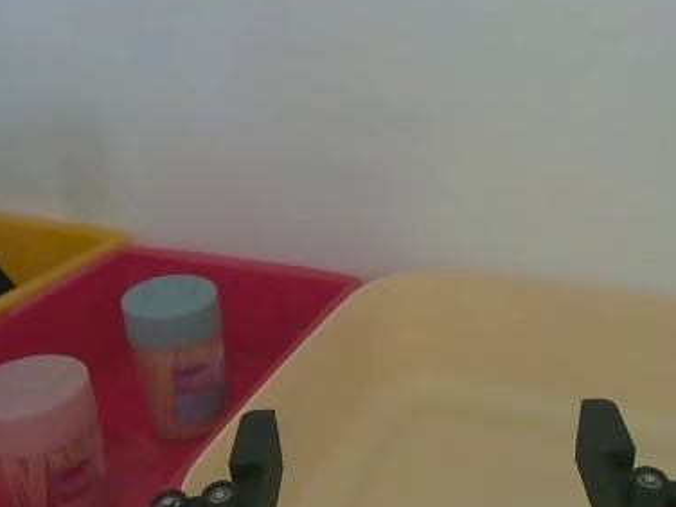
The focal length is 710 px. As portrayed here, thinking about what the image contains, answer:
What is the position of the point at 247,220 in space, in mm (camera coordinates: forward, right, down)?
(471, -58, -21)

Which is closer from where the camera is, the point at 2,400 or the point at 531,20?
the point at 2,400

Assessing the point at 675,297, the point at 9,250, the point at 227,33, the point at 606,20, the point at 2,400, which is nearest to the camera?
the point at 2,400

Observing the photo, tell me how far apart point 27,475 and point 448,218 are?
250 mm

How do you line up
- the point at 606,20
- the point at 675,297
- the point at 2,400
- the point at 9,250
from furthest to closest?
the point at 9,250 → the point at 675,297 → the point at 606,20 → the point at 2,400

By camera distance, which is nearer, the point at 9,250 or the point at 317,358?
the point at 317,358

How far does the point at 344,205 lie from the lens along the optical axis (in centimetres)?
43.8

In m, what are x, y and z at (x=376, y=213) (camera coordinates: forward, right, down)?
(0.430, 0.024, -0.024)

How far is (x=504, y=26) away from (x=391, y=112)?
79mm

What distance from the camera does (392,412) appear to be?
1.323 feet

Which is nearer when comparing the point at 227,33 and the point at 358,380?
the point at 358,380

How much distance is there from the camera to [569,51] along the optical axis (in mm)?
347

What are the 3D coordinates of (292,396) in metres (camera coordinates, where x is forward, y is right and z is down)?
(0.323, -0.021, 0.065)

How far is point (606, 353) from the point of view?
0.382m

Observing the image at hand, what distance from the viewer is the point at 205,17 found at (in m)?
0.429

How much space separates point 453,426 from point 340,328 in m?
0.089

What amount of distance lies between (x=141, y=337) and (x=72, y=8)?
0.754 feet

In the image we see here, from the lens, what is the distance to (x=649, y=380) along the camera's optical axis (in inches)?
14.79

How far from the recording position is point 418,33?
378 mm

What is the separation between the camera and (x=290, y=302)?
43.8 centimetres

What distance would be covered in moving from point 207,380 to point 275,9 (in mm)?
209

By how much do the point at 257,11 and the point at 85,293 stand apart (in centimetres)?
19.9

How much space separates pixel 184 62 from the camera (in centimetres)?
44.8
